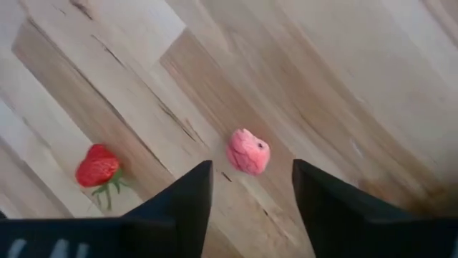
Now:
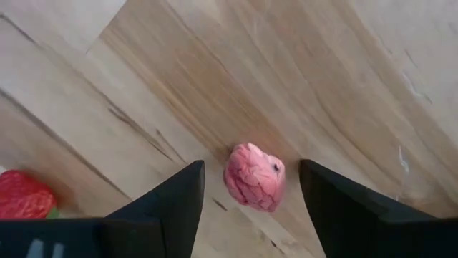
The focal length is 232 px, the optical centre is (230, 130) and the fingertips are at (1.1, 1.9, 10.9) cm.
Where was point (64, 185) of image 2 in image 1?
[125, 156]
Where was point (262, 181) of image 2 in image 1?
[248, 151]
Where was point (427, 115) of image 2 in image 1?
[370, 115]
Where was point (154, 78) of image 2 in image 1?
[188, 86]
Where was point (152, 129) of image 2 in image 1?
[184, 119]
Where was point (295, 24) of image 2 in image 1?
[274, 53]
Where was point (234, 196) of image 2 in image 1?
[231, 162]
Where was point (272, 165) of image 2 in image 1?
[257, 143]
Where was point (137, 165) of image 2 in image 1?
[173, 145]
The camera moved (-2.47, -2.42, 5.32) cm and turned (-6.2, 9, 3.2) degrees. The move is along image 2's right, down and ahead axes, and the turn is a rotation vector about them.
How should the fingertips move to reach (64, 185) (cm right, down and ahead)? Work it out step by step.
In image 1: (125, 156)
Lens distortion: small
With the camera's turn undone = (125, 156) rotated by (6.2, -9, -3.2) degrees = (80, 139)
Shift in y = 139 − 185 = -46 px
Pixels from centre = 139 − 130 = 9 px
Depth = (focal length × move down − pixels from centre × move ahead) / shift = (232 × (-2.42) − 9 × 5.32) / (-46) = (-561.44 − 47.88) / (-46) = -609.32 / (-46) = 13.2 cm
Right of the camera ≈ -9.6 cm
Down from the camera ≈ 3.1 cm
From the fingertips = (right, down, depth) − fingertips = (-9.6, 3.1, 13.2) − (1.1, 1.9, 10.9) = (-10.7, 1.2, 2.3) cm
Between the fingers? no
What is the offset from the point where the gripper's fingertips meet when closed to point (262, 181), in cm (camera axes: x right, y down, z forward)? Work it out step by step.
In image 1: (248, 151)
Lens distortion: small
With the camera's turn undone = (248, 151) rotated by (6.2, -9, -3.2) degrees = (212, 126)
Shift in y = 126 − 181 = -55 px
Pixels from centre = 126 − 130 = -4 px
Depth = (focal length × move down − pixels from centre × move ahead) / shift = (232 × (-2.42) − (-4) × 5.32) / (-55) = (-561.44 − (-21.28)) / (-55) = -540.16 / (-55) = 9.8 cm
Right of the camera = (x − centre x) × depth / focal length = (262 − 230) × 9.8 / 232 = 1.4 cm
Down from the camera = (y − centre y) × depth / focal length = (181 − 130) × 9.8 / 232 = 2.2 cm
From the fingertips = (right, down, depth) − fingertips = (1.4, 2.2, 9.8) − (1.1, 1.9, 10.9) = (0.3, 0.3, -1.1) cm
Between the fingers? yes
